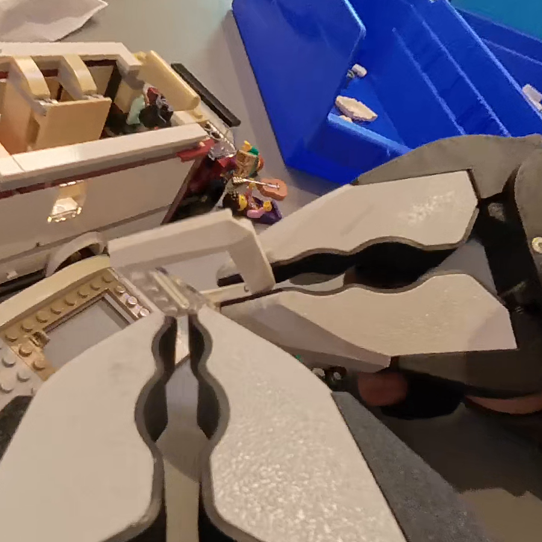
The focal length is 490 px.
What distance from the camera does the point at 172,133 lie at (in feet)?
0.702

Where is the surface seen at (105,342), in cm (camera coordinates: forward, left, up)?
(10.4, 3.8, -1.7)

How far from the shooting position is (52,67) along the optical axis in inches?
8.14

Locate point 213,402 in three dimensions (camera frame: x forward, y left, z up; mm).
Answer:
(94, 12, -27)

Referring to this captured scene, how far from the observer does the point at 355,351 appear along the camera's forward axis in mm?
157

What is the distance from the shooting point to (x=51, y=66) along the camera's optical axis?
206 mm

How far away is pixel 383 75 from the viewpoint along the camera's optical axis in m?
0.636

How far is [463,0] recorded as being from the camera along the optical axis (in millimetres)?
917

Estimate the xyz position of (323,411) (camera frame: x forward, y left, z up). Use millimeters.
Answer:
(91, -9, -27)

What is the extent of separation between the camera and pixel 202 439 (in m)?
0.202

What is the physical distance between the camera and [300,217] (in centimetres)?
17.3

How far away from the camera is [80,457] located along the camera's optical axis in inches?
2.84
